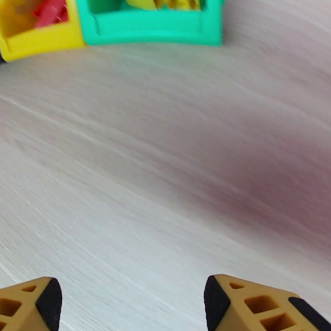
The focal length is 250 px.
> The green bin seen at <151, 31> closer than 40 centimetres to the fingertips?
yes
